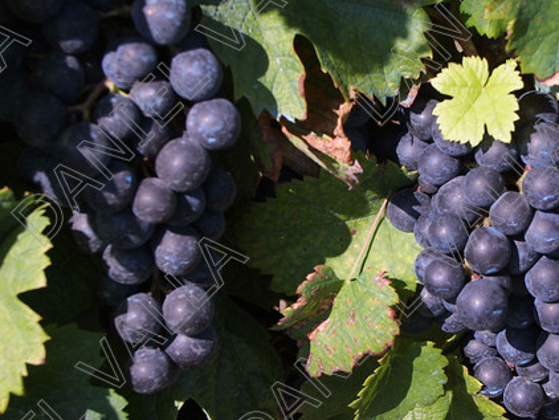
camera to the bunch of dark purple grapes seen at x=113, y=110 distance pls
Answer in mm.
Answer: 342 mm.
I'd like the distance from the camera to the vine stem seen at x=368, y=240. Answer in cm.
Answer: 41.1 cm.
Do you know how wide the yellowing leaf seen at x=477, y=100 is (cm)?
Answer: 2.7 cm.
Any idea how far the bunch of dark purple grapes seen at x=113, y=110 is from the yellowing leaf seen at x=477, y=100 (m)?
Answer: 0.105 m.
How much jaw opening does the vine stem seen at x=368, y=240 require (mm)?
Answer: 2 mm.
